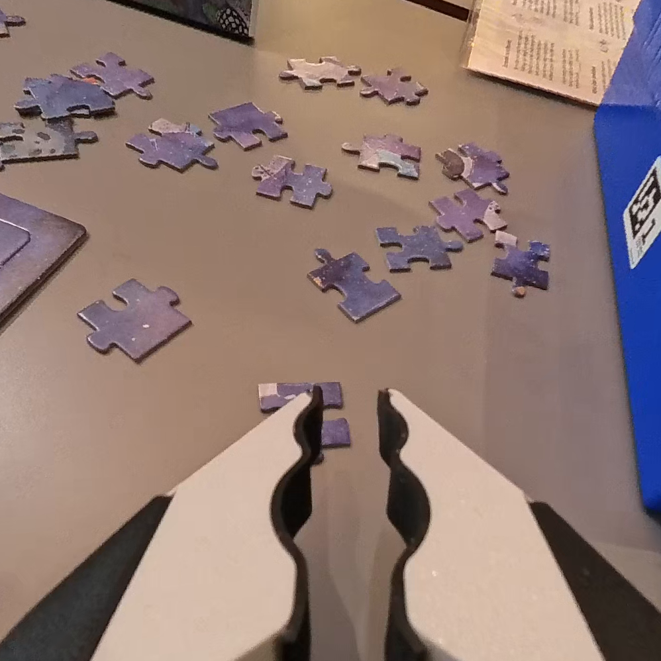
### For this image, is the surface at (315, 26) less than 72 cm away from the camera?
Yes.

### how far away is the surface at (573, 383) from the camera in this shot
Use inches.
8.6

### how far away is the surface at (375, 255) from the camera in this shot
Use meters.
0.254

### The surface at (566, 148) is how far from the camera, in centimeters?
33.3

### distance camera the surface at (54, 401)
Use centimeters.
18.5

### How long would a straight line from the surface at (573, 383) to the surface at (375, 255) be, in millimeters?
103

